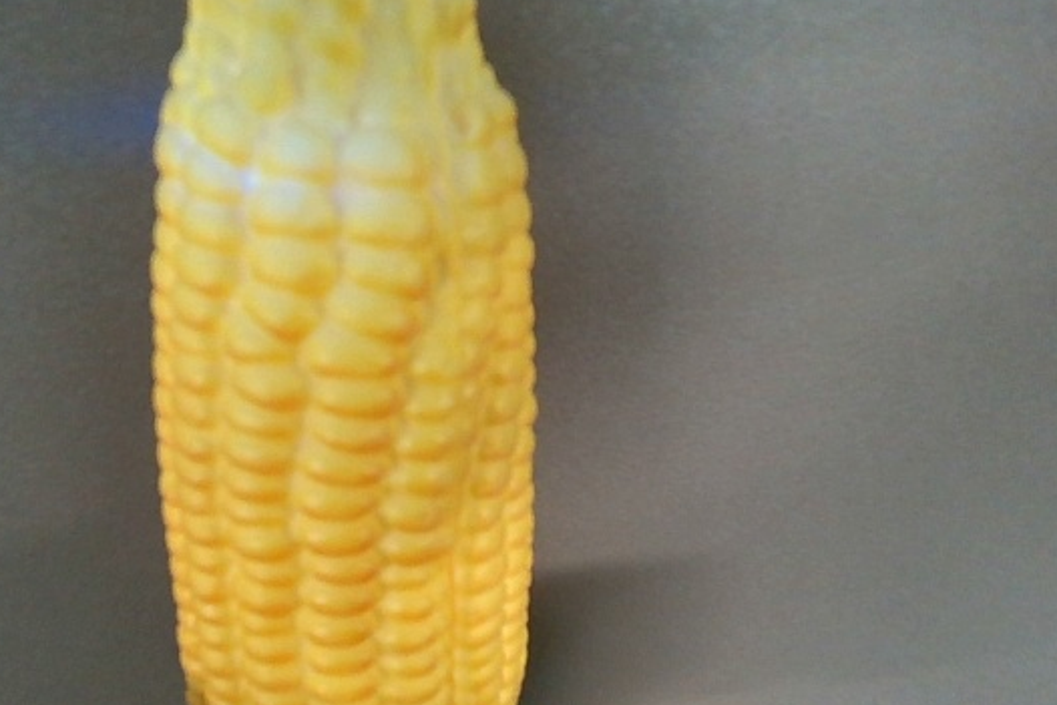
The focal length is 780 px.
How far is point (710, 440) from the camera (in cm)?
12.3
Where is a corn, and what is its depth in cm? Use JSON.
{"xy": [344, 252], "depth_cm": 7.4}
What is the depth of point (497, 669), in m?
0.105
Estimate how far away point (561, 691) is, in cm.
15.1
